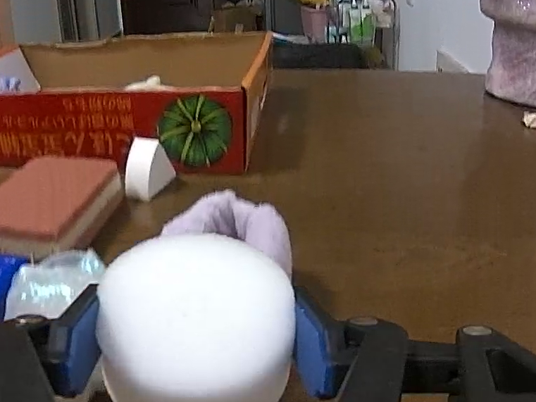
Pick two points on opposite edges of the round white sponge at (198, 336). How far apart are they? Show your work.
Physical span: about 4.5 cm
Opposite edges: (98, 336), (294, 336)
Apparent span = 294 - 98 = 196 px
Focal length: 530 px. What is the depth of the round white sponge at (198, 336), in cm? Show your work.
Depth = focal length * physical span / apparent span = 530 * 4.5 / 196 = 12.2 cm
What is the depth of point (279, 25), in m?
3.082
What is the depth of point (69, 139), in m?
0.423
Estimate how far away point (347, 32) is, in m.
1.966
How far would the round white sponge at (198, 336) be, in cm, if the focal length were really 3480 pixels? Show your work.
Depth = focal length * physical span / apparent span = 3480 * 4.5 / 196 = 79.9 cm
